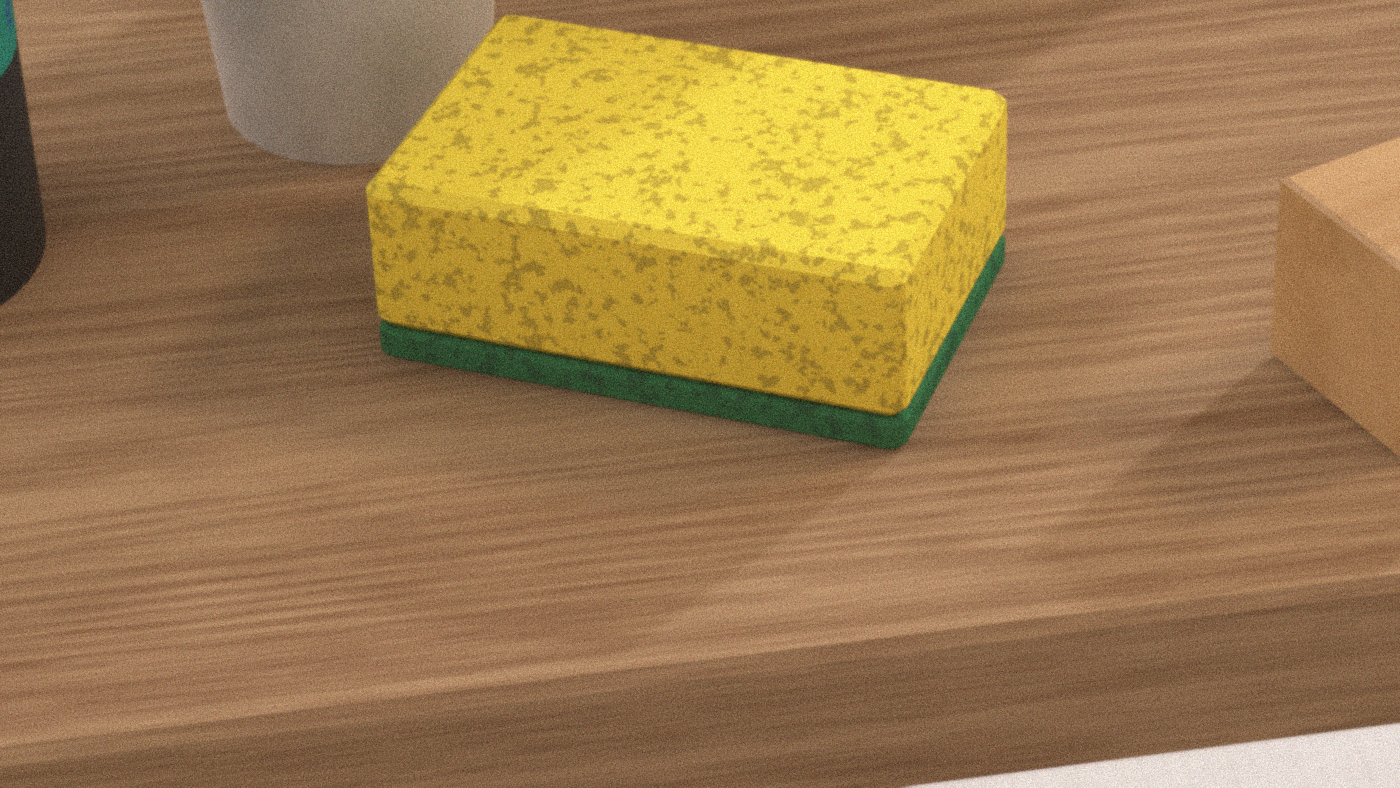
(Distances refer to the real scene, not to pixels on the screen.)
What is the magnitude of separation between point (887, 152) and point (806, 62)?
31mm

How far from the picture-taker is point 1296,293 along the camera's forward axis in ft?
2.144

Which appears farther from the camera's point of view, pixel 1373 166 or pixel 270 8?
pixel 270 8

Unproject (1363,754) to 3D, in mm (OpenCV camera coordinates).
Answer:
(313, 170, 1934)

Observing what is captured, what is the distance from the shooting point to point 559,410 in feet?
2.169

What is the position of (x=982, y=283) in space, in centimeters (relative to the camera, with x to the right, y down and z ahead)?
(4.7, -1.8, 67.8)

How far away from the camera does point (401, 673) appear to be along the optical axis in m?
0.608

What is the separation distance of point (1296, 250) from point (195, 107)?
20.9 centimetres

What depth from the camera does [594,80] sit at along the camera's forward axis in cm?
67.9

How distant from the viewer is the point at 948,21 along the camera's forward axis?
75.8cm

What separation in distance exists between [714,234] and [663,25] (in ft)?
0.419

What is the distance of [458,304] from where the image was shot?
66.2 centimetres

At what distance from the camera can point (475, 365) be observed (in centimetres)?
66.8

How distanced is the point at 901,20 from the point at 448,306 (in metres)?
0.135

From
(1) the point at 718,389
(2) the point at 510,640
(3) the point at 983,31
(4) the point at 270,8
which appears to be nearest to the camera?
(2) the point at 510,640

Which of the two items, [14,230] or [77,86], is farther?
[77,86]

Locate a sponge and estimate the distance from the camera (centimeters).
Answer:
(693, 228), 64.2 centimeters

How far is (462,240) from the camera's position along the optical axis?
65.4 centimetres
